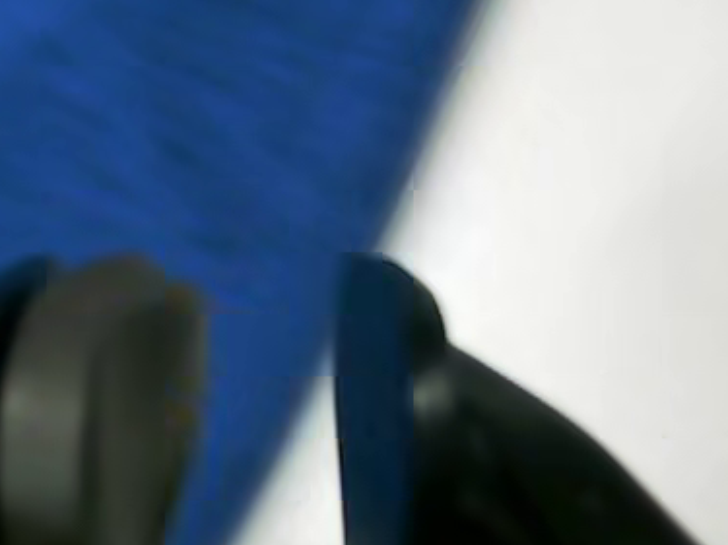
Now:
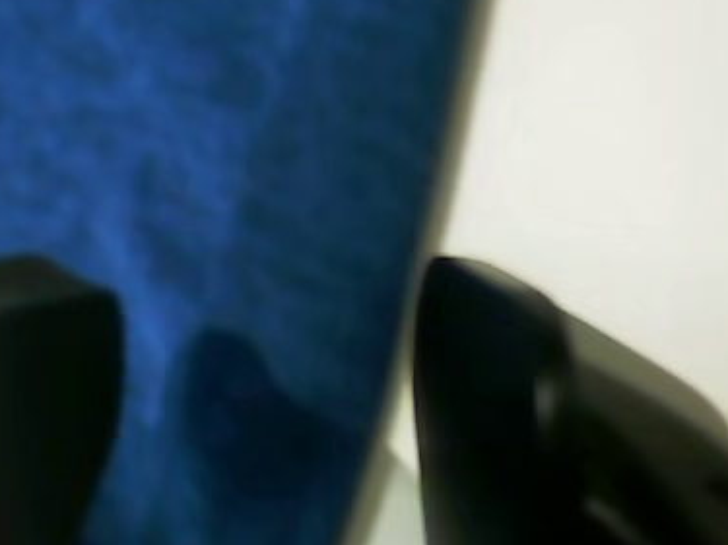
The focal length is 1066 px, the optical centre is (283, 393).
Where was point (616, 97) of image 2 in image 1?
[554, 368]
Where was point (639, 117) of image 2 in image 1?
[564, 383]
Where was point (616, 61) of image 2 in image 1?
[559, 348]
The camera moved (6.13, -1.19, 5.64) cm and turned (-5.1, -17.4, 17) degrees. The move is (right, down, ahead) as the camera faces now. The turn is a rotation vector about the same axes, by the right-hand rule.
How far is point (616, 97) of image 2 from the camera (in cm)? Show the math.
Match in image 1: (554, 368)
Lens distortion: small
Without the rotation = (554, 368) rotated by (5.1, 17.4, -17) degrees = (902, 121)
Shift in x = 902 - 616 = 286 px
Pixels from centre = 902 - 283 = 619 px
Depth = (focal length · move right - pixels from centre · move ahead) / shift = (1066 · 6.13 - 619 · 5.64) / 286 = (6534.58 - 3491.16) / 286 = 3043.42 / 286 = 10.6 cm
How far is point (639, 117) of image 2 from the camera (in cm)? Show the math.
Match in image 1: (564, 383)
Lens distortion: small
Without the rotation = (564, 383) rotated by (5.1, 17.4, -17) degrees = (919, 133)
Shift in x = 919 - 639 = 280 px
Pixels from centre = 919 - 283 = 636 px
Depth = (focal length · move right - pixels from centre · move ahead) / shift = (1066 · 6.13 - 636 · 5.64) / 280 = (6534.58 - 3587.04) / 280 = 2947.54 / 280 = 10.5 cm
